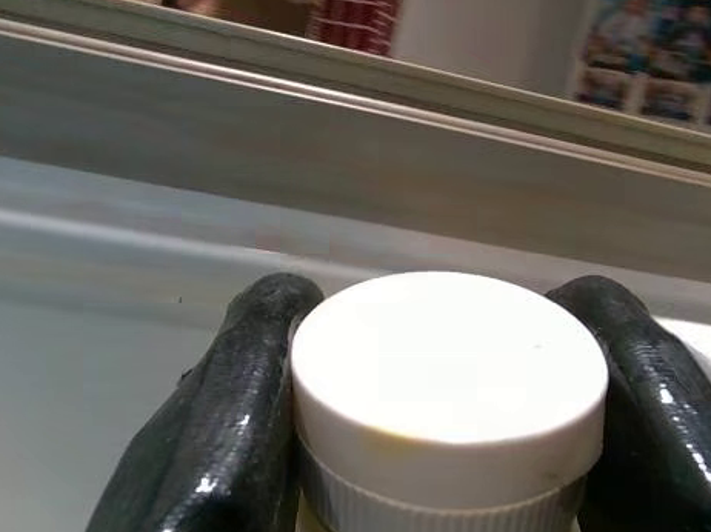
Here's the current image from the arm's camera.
- How far does the white-capped bottle at x=447, y=417 lie from the point of view of this shot in metres? Roughly is fine. Tell me briefly.
- The white-capped bottle at x=447, y=417 sits about 0.06 meters away.
- In the actual world, the spot at x=245, y=422 is how far from the spot at x=402, y=512 in metres? Roughly is fine. Tell me briefly.
- Best guess: 0.02 meters.
- Check which of the spot at x=173, y=435 and the spot at x=270, y=289 is farther from the camera. Tell me briefly.
- The spot at x=270, y=289, it's more distant.
- Let me know the depth of the spot at x=245, y=422. (Unit: metres) Roughly is fine. Tell me briefly.
- I'd say 0.06 meters.
- The spot at x=500, y=354: more than 0.05 meters from the lens or not? (yes/no)
- Yes
- Depth to the spot at x=416, y=340, please. (Unit: metres) Roughly is fine. Tell me briefly.
- I'd say 0.07 meters.
- What is the depth value of the spot at x=667, y=340 in metres? Roughly is fine. Tell me briefly.
- It's 0.07 meters away.
- how far away is the spot at x=402, y=512 from the camera in this shot
(Unit: metres) Roughly is fine. Tell me briefly.
- Estimated at 0.06 meters.
